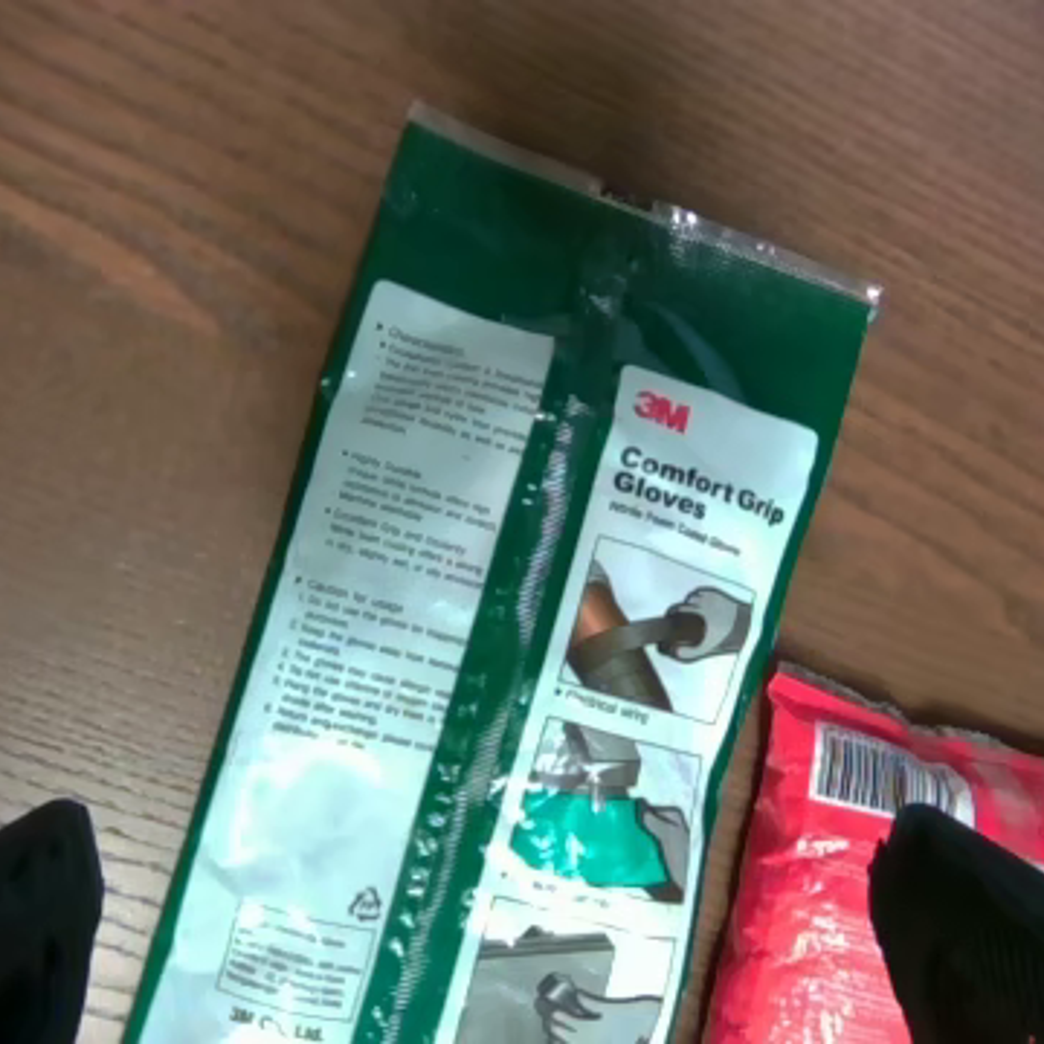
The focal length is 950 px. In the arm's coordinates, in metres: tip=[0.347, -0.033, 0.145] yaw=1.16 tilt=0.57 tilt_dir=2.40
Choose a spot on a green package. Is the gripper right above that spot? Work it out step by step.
Green package: pixel (584, 381)
Spot straight below the gripper: (358, 703)
Offset right in the picture ~ 0.056 m
Offset up in the picture ~ 0.083 m
Picture right, in the arm's axes = (cos(yaw), sin(yaw)) = (cos(1.16), sin(1.16)) = (0.399, 0.917)
Picture up, in the arm's axes = (-sin(yaw), cos(yaw)) = (-0.917, 0.399)
Move = offset right * picture right + offset up * picture up = 0.056 * (0.399, 0.917) + 0.083 * (-0.917, 0.399) = (-0.054, 0.084) m
Goal = tip + move = (0.347, -0.033) + (-0.054, 0.084) = (0.293, 0.051) m
Length of the move = sqrt((-0.054)**2 + 0.084**2) = 0.100 m
Lined up (within 0.02 m)? 0.100 >= 0.02, so no
